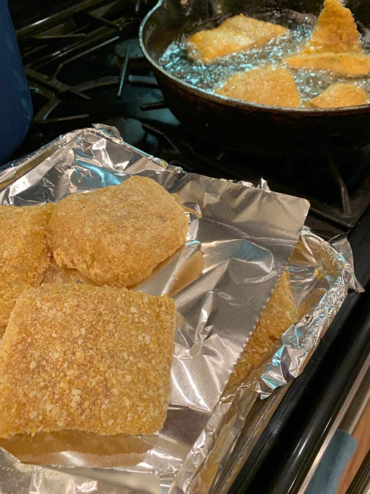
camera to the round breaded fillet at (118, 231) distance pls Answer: around 0.398 m
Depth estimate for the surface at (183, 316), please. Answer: around 0.395 m
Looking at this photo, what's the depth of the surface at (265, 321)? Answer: around 0.390 m
